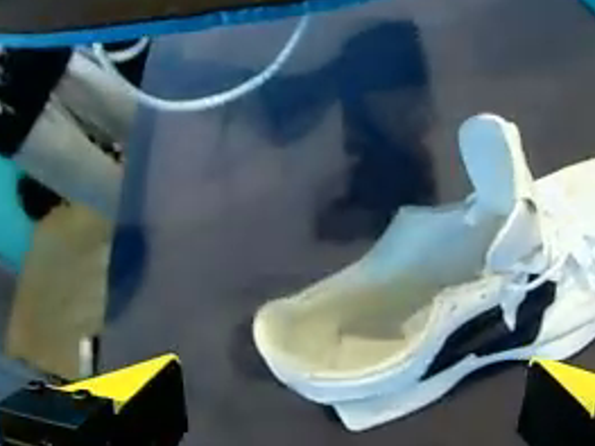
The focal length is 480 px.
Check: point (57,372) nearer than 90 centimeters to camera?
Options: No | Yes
No
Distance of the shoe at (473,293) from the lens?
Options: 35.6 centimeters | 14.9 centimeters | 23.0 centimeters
23.0 centimeters
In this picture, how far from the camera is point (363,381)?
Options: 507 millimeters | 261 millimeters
261 millimeters
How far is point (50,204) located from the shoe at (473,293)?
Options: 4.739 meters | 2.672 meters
2.672 meters
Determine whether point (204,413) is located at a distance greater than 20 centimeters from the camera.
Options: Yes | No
Yes
